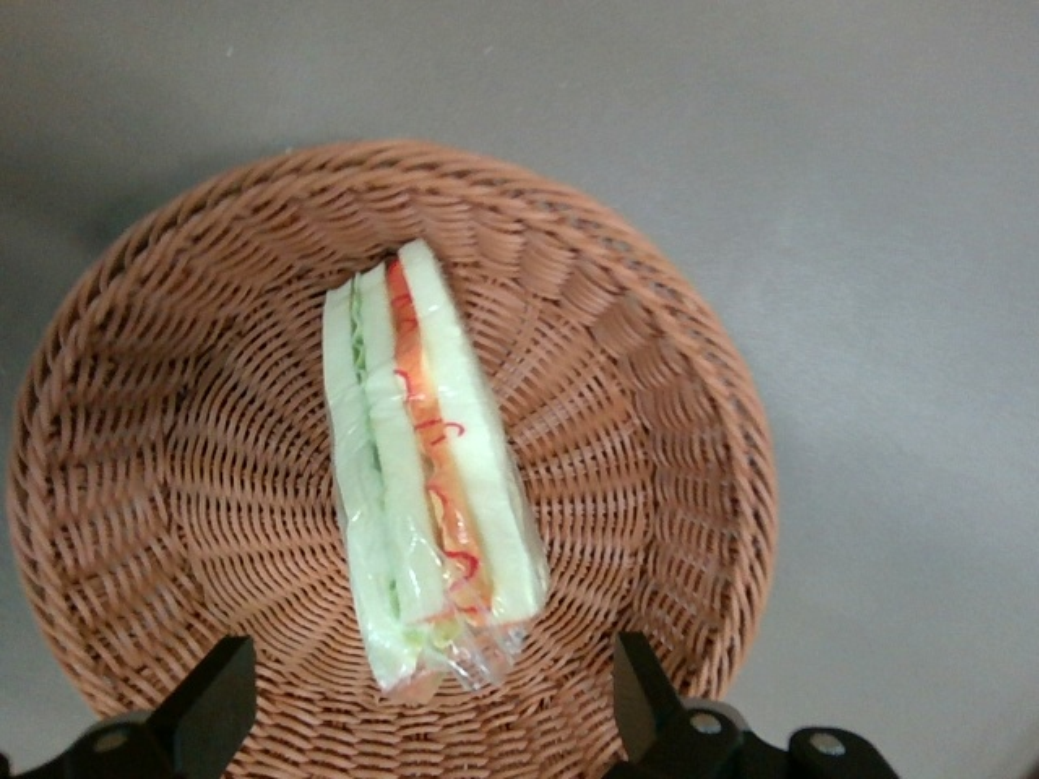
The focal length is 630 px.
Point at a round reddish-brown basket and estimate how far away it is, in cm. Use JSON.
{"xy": [171, 512], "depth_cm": 28.4}
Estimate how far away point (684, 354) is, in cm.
22.9
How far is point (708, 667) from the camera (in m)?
0.251
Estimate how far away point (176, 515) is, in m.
0.284
